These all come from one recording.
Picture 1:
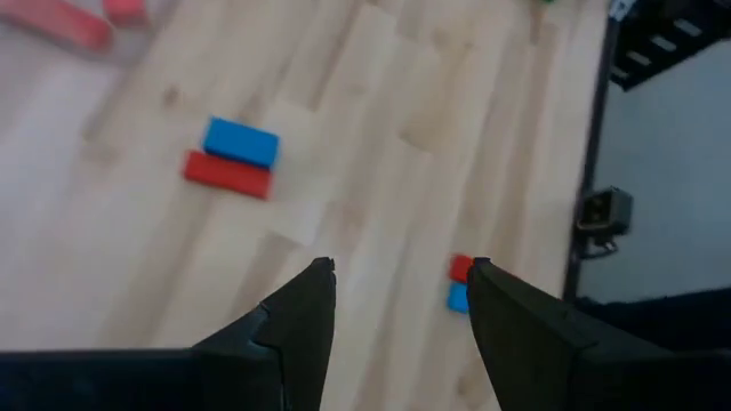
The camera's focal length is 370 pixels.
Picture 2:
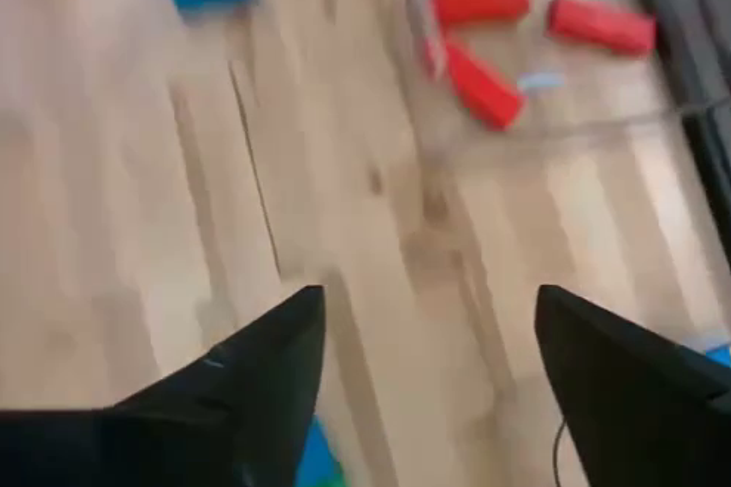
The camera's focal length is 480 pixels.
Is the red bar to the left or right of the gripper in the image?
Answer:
right
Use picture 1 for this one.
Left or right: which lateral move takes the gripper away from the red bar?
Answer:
right
